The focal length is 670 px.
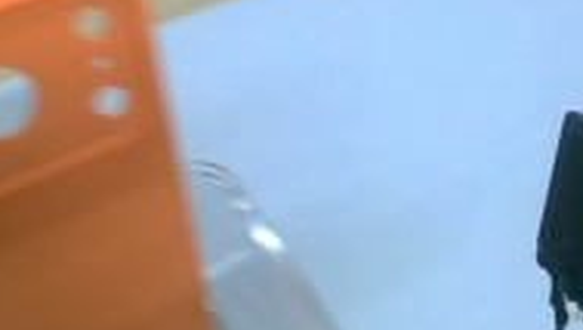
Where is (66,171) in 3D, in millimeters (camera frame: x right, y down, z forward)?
(-52, 2, 149)

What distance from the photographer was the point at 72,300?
0.17 metres

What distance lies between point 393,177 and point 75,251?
0.17 metres

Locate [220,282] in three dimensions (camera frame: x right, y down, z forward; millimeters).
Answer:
(-28, 44, 258)

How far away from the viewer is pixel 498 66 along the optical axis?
13.77 inches

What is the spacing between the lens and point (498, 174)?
12.33 inches

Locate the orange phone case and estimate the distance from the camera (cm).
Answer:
[57, 242], 15.7 cm

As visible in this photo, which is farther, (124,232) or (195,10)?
(195,10)

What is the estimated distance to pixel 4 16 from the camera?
0.12 m

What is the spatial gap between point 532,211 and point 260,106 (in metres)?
0.12

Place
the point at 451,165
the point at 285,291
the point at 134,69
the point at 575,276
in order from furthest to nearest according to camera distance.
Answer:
the point at 451,165, the point at 285,291, the point at 134,69, the point at 575,276

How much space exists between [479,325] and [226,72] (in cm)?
14.6

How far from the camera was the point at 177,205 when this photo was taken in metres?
0.17

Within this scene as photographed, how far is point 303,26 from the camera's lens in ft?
1.11

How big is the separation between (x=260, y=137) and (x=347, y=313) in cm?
8.1

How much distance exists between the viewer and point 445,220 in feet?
0.97

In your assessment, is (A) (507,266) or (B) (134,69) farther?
(A) (507,266)

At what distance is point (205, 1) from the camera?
0.36m
